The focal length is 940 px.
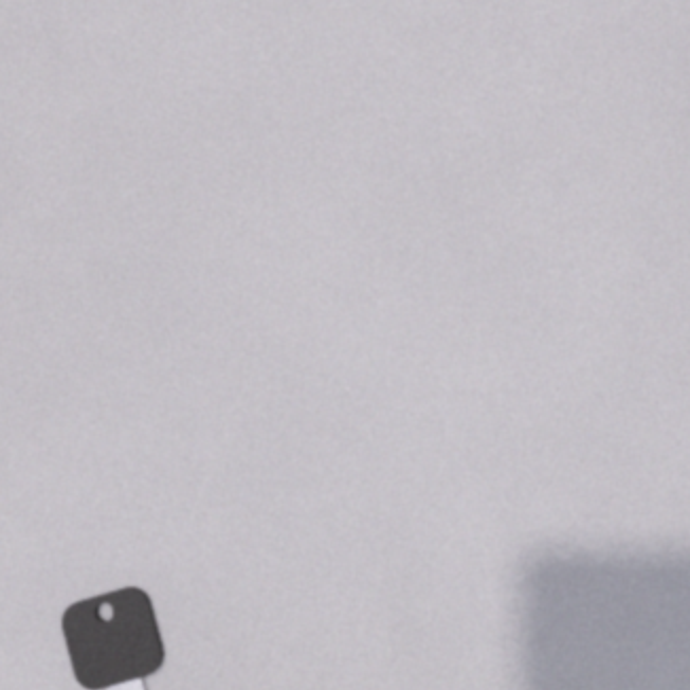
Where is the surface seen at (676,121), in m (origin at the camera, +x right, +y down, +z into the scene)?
(0.071, -0.048, 0.202)

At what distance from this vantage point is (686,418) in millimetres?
193

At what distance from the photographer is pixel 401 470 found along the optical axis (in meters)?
0.199

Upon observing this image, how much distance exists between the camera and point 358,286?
0.676 ft

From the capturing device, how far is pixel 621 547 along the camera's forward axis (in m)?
0.190

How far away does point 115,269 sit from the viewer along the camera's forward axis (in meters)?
0.214

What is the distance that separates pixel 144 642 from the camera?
0.198 meters

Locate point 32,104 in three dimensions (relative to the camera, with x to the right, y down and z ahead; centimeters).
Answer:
(-7.0, -5.4, 22.2)

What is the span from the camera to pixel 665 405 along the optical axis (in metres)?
0.194

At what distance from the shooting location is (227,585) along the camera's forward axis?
0.657 feet
